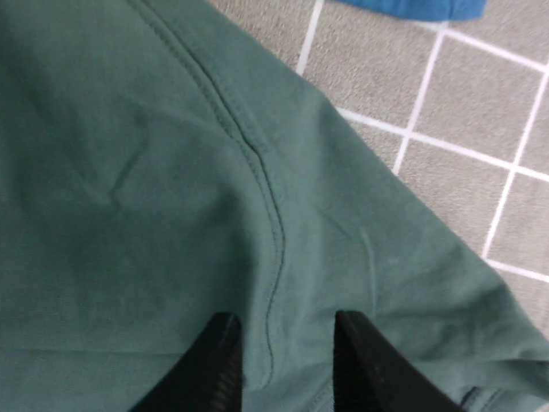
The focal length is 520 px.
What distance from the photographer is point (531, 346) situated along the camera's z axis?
0.212 m

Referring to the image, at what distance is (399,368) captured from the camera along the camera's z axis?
0.290 ft

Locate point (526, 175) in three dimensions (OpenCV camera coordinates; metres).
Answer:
(0.101, -0.012, 0.210)

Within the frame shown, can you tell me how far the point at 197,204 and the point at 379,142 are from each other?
7.2cm

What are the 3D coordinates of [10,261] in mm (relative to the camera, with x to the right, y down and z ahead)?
(-91, 19, 179)

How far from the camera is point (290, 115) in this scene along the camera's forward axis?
0.609ft

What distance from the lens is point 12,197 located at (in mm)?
177

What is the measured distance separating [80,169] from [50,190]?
1.3 cm

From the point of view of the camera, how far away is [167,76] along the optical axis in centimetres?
17.5

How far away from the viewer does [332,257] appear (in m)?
0.197

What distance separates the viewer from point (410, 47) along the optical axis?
194mm

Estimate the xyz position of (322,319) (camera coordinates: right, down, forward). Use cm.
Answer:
(1.9, 4.4, 20.1)

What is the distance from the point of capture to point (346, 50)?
7.43 inches

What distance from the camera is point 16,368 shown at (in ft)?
0.593

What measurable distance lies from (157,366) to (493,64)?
0.558ft

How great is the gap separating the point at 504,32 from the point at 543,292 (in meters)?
0.107

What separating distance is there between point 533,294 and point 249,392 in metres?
0.124

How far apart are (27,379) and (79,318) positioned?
29 mm
